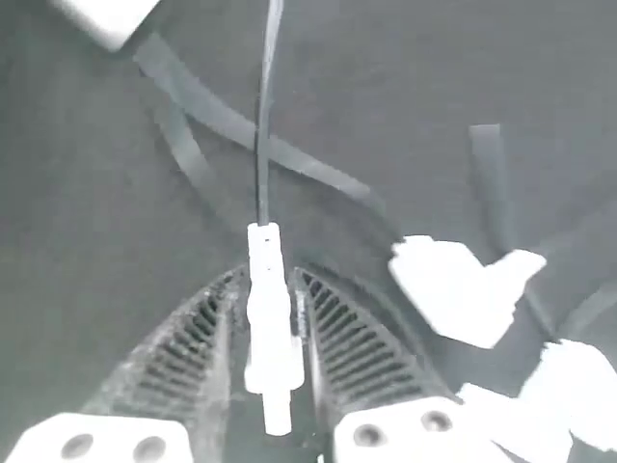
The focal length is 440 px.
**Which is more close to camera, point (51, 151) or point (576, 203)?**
Point (51, 151)

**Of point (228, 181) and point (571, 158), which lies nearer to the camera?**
Point (228, 181)

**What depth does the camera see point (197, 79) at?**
16.9 centimetres

